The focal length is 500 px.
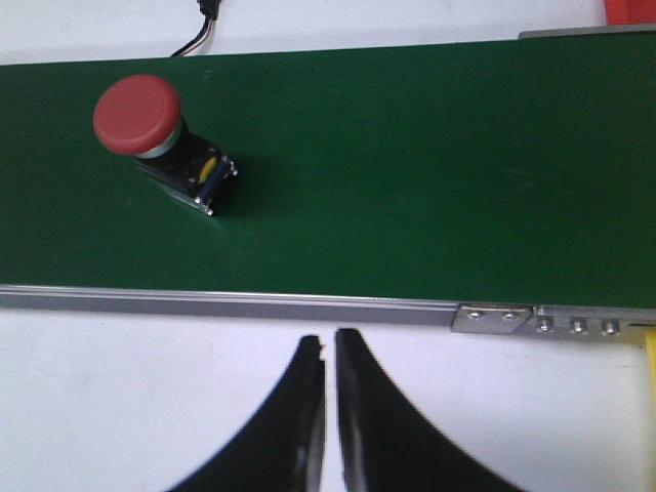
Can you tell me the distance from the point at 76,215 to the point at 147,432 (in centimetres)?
13.5

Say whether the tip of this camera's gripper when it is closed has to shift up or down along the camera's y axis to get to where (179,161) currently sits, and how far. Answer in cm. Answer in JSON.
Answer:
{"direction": "up", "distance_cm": 6.5}

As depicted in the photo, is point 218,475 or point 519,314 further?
point 519,314

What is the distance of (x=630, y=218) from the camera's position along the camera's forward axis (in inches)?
9.44

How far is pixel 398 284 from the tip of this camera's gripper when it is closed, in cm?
13.4

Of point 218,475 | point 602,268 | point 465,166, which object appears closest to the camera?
point 218,475

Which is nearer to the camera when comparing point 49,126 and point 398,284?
point 398,284

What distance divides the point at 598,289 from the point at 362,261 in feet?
0.355

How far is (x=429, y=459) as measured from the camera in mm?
65

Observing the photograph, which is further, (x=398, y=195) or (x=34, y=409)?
(x=34, y=409)

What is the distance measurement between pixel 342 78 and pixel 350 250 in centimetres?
10.3

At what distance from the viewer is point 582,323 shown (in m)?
0.233

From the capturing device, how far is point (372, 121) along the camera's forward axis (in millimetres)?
278

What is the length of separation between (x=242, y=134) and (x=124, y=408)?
7.21 inches

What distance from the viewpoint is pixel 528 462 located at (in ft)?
0.882

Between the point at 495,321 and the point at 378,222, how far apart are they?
0.078 m

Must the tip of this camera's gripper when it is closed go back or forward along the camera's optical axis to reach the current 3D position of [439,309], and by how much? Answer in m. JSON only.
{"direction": "forward", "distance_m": 0.128}

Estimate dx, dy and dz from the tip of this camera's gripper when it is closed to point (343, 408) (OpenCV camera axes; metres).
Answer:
(0.000, 0.000, -0.025)

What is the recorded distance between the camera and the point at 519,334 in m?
0.288

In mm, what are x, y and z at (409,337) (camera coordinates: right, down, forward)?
(51, 62, 303)

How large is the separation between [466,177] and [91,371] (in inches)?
10.22

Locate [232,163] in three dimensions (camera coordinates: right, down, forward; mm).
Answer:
(-47, -36, 258)

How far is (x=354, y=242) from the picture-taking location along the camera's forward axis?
25.7cm

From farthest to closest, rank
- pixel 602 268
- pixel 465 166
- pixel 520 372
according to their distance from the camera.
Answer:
pixel 520 372 → pixel 465 166 → pixel 602 268

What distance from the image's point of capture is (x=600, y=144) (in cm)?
25.4

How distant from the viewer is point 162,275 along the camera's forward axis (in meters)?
0.267

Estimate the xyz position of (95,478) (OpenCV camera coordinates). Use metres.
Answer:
(-0.136, 0.145, 0.302)
